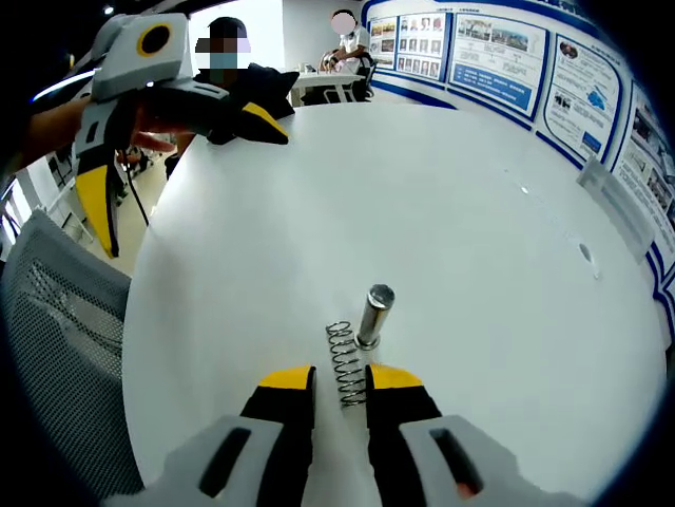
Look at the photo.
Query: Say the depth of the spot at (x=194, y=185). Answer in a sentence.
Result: That's 262 millimeters.
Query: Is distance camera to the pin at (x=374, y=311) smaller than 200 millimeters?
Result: yes
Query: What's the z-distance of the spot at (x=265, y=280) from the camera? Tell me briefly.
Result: About 163 millimeters.
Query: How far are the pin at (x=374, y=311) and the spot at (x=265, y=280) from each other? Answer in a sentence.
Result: My estimate is 103 millimeters.
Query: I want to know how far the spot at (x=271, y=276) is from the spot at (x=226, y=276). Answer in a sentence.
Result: That's roughly 40 millimeters.
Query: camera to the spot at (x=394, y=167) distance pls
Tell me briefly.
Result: Looks like 276 millimeters.
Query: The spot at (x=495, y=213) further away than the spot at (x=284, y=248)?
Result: yes
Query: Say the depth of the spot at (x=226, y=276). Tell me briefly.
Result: 165 millimeters.
